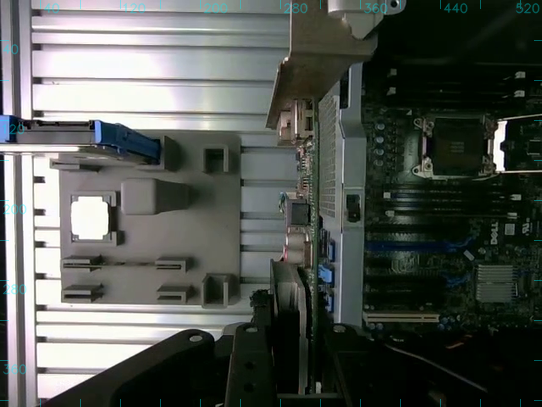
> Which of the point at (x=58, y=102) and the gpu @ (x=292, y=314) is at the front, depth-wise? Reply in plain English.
Weighing the point at (x=58, y=102) against the gpu @ (x=292, y=314) for camera distance, the nearer is the gpu @ (x=292, y=314).
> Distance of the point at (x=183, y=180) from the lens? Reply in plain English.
The point at (x=183, y=180) sits 0.404 meters from the camera.
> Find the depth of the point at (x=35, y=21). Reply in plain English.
In this image, the depth of the point at (x=35, y=21) is roughly 0.402 meters.
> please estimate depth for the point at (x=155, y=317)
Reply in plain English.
Along the camera's viewing axis, the point at (x=155, y=317) is 0.416 meters out.
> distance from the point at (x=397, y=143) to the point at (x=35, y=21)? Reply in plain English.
distance from the point at (x=397, y=143) to the point at (x=35, y=21) is roughly 0.458 meters
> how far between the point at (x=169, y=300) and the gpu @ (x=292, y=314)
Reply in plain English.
The distance of the point at (x=169, y=300) from the gpu @ (x=292, y=314) is about 0.297 meters.
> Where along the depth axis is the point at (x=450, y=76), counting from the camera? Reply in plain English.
Measured from the camera, the point at (x=450, y=76) is 0.380 meters away.
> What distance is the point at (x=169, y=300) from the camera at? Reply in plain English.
The point at (x=169, y=300) has a depth from the camera of 0.384 meters.
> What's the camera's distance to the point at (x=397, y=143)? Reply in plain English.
By my estimate, the point at (x=397, y=143) is 0.382 meters from the camera.
